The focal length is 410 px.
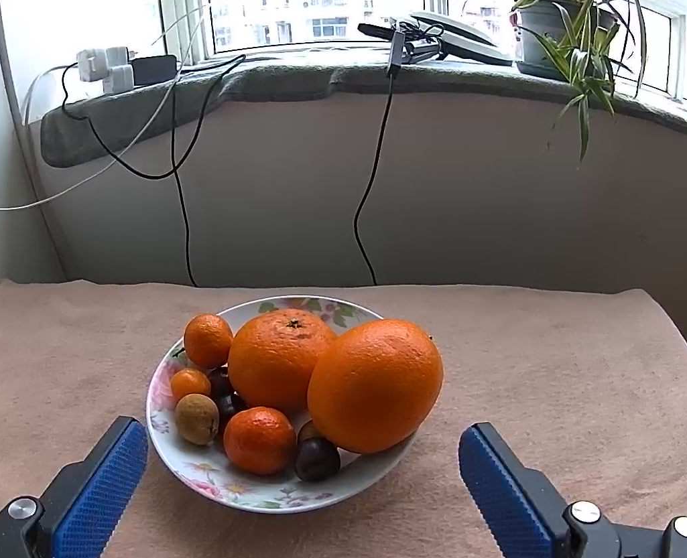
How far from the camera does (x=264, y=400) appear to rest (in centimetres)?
23.4

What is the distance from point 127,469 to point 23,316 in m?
0.406

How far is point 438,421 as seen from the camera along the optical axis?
26.0 centimetres

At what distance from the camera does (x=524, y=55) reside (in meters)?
0.485

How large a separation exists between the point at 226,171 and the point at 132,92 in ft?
0.547

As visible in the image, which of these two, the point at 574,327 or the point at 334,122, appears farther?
the point at 334,122

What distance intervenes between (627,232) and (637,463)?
388 mm

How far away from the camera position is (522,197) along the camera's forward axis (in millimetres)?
474

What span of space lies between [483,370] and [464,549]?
144mm

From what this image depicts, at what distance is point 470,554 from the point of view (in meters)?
0.178

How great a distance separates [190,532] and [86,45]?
2.619 ft

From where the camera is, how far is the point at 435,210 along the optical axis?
0.488 meters

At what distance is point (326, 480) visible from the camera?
204mm

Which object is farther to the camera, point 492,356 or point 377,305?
point 377,305

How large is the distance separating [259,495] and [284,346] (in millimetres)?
87

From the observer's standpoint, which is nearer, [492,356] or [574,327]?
[492,356]

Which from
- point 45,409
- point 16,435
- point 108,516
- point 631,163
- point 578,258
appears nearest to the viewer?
point 108,516

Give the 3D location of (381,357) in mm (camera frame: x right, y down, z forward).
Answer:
(18, 38, 197)

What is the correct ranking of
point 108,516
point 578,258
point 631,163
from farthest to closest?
point 578,258 > point 631,163 > point 108,516

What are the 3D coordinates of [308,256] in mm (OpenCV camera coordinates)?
(-44, -29, 527)

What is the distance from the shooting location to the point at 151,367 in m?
0.304

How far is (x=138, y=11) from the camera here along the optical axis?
824mm

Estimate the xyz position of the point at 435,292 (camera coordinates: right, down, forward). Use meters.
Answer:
(0.087, 0.012, 0.382)
